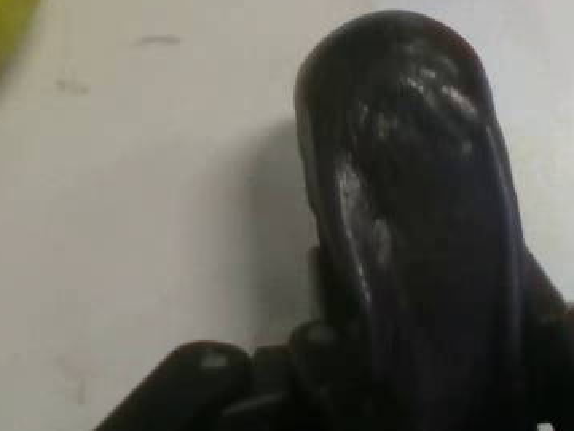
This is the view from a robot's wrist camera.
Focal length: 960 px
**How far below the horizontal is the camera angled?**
80°.

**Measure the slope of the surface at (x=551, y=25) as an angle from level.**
0°.

